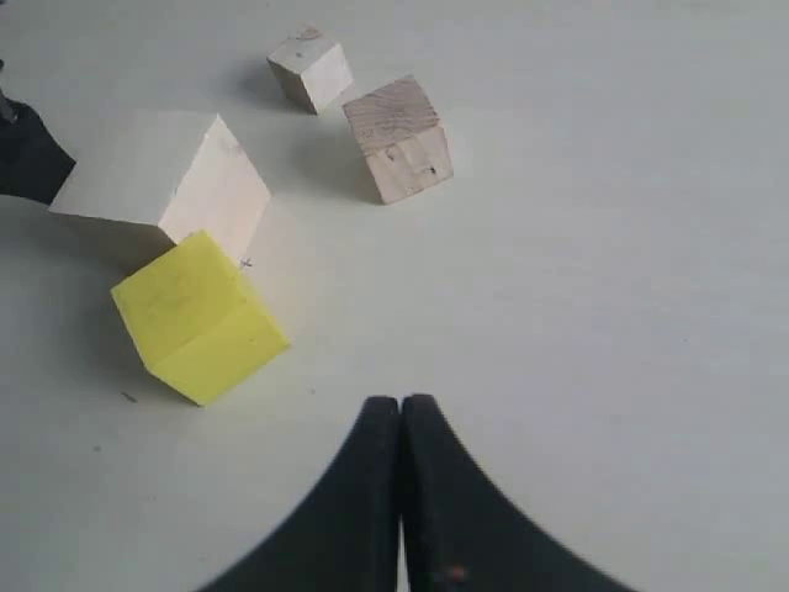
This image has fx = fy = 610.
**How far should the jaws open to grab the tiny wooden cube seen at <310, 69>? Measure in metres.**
0.055

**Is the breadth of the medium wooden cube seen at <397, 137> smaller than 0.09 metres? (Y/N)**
Y

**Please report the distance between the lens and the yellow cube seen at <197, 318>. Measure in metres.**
0.306

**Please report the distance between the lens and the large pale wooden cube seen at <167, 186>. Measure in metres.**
0.329

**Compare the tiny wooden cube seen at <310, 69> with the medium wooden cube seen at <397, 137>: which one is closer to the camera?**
medium wooden cube

